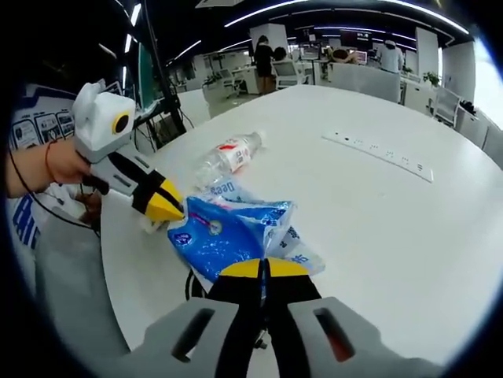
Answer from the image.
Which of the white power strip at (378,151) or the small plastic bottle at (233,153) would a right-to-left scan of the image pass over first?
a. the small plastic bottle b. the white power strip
b
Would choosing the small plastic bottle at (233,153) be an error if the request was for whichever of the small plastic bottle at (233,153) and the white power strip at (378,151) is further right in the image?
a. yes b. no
a
